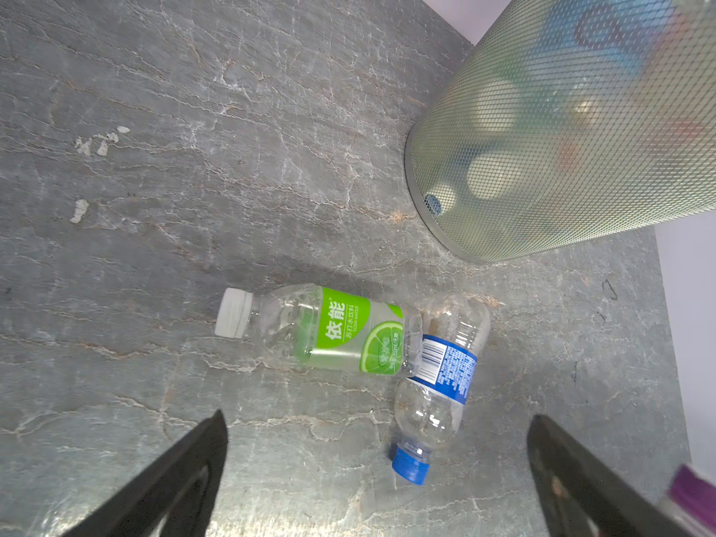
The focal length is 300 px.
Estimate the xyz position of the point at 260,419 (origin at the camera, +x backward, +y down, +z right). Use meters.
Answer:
(-0.244, 0.111, -0.076)

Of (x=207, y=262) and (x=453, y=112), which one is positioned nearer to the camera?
(x=207, y=262)

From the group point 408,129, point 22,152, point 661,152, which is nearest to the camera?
point 661,152

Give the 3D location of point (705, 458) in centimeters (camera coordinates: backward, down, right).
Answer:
(-52.5, 32.2, 63.0)

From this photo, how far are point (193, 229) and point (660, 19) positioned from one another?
1.063 ft

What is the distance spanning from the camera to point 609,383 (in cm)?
46.4

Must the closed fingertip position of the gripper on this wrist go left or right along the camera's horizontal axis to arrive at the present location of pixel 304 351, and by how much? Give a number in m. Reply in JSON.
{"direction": "left", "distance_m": 0.040}

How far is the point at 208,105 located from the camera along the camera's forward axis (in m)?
0.280

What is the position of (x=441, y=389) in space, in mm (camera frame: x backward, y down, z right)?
(-259, 97, 72)

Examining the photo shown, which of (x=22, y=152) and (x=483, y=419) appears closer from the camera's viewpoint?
(x=22, y=152)

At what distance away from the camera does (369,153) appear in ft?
1.154

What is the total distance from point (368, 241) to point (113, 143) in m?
0.227

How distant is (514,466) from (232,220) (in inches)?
15.41

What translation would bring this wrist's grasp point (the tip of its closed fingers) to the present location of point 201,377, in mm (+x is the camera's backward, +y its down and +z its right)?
(-138, 27, -120)

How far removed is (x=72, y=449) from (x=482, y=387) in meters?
0.357

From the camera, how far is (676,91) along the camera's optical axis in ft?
0.523

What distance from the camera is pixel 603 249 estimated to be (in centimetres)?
55.2

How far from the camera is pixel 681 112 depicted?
16.3 cm

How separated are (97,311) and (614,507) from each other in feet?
0.913

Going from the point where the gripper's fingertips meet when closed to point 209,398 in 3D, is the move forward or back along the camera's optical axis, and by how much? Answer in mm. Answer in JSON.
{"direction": "forward", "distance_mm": 138}

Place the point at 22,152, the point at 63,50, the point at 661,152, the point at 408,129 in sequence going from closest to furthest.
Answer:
the point at 661,152
the point at 22,152
the point at 63,50
the point at 408,129

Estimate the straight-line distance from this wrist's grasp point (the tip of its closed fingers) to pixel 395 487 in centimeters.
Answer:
23.2

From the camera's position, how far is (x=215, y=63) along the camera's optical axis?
11.50 inches

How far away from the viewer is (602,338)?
482 millimetres

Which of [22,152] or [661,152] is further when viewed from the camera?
[22,152]

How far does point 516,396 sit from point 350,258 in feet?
0.865

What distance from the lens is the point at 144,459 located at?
209 mm
